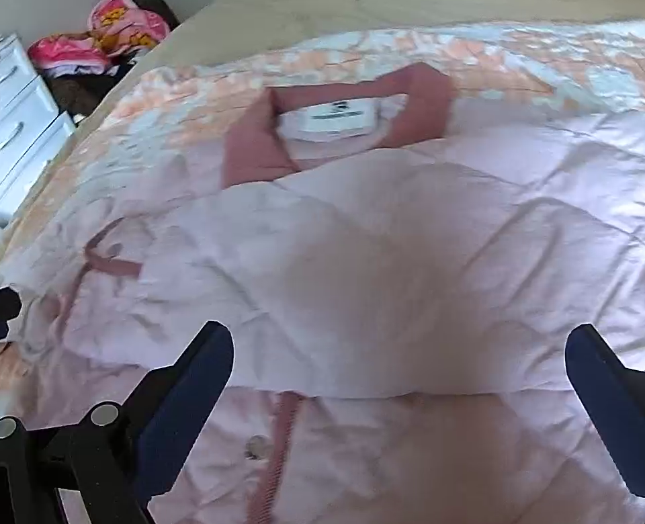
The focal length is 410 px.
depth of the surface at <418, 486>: 0.176 m
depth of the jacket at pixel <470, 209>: 0.225 m
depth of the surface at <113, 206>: 0.435 m
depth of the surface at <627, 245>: 0.178 m
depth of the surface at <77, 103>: 1.374 m
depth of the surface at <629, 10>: 0.435 m
